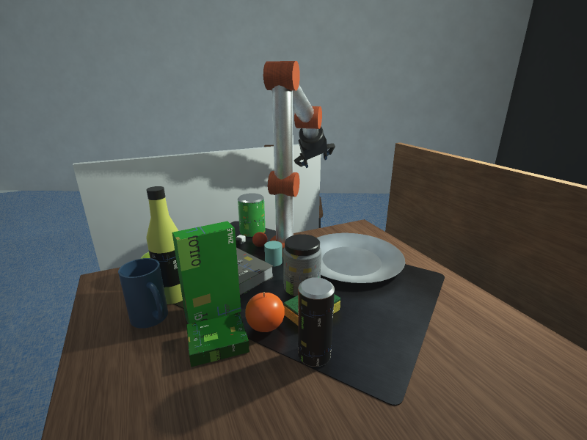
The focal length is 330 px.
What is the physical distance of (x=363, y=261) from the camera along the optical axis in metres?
0.81

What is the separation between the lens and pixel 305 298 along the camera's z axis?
0.47 m

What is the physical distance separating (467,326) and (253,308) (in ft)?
1.27

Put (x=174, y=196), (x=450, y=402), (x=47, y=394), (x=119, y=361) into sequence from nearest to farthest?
(x=450, y=402), (x=119, y=361), (x=174, y=196), (x=47, y=394)

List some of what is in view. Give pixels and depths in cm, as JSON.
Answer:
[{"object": "bottle", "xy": [163, 243], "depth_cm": 61.6}, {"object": "box", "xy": [208, 271], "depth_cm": 57.8}, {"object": "ball", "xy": [260, 239], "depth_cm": 86.9}, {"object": "can", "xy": [251, 214], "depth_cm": 91.4}]

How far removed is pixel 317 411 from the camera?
45.4 centimetres

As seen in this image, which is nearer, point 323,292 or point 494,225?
point 323,292

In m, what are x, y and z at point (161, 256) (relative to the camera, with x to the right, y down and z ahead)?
(-0.247, 0.068, 0.624)

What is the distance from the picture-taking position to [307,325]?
49.0cm

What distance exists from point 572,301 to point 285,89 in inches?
27.90

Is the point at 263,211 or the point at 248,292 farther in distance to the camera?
the point at 263,211

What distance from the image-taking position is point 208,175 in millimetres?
1132

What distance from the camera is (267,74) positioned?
26.85 inches

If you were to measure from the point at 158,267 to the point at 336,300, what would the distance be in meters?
0.33

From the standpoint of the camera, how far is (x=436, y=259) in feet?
3.14

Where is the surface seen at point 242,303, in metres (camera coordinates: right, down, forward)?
(-0.102, 0.167, 0.669)

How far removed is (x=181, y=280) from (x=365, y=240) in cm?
50.6

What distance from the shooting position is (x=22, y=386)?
1.54 meters
